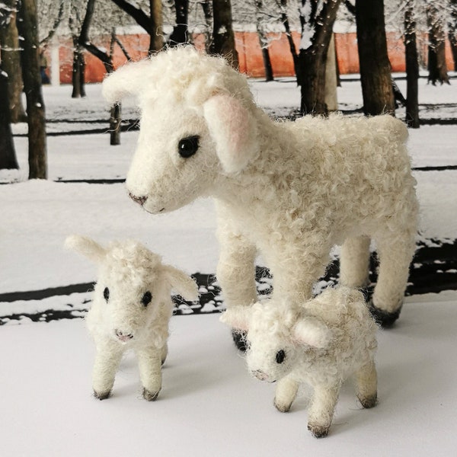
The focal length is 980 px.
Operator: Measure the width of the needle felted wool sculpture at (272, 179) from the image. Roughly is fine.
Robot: around 7 cm
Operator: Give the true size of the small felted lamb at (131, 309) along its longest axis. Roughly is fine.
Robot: around 6 cm
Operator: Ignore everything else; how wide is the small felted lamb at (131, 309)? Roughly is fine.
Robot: around 4 cm
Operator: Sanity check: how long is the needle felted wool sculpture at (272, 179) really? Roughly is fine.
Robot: around 13 cm
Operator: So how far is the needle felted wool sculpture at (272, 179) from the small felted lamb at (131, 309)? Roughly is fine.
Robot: around 7 cm
